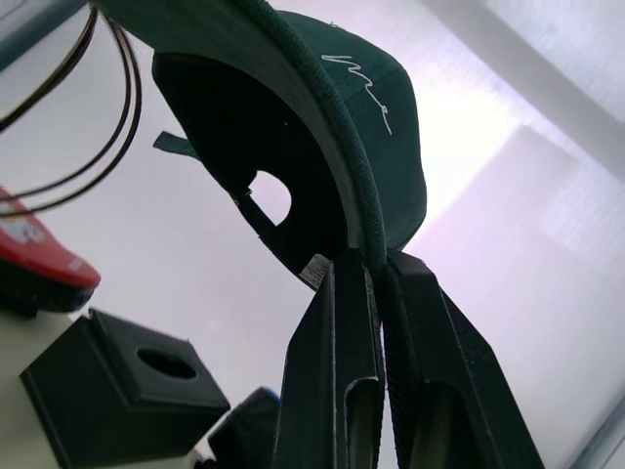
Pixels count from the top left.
- Tell me the distance from the camera to the spot at pixel 483,381.
A: 27 millimetres
B: 40 millimetres
C: 60 millimetres
- C: 60 millimetres
- From this vantage point, how far off is the spot at pixel 513,216?
A: 346 millimetres
B: 507 millimetres
C: 744 millimetres
D: 236 millimetres
- C: 744 millimetres
- Along the viewing direction, how far away is the spot at pixel 448,306?
A: 71 millimetres
B: 44 millimetres
C: 115 millimetres
- A: 71 millimetres
- Camera distance of the spot at pixel 229,175?
A: 491 millimetres
B: 319 millimetres
C: 208 millimetres
- C: 208 millimetres
- Is the distance from the camera to the spot at pixel 370,277 greater than the distance to the spot at pixel 579,192?
A: No
B: Yes
- A: No
- Calculate the distance from the spot at pixel 483,381 to the spot at pixel 513,216.
A: 2257 millimetres
B: 781 millimetres
C: 3837 millimetres
D: 1327 millimetres
- B: 781 millimetres
- Are the camera and the spot at pixel 445,39 separated by more than 500 millimetres?
A: Yes
B: No
- A: Yes
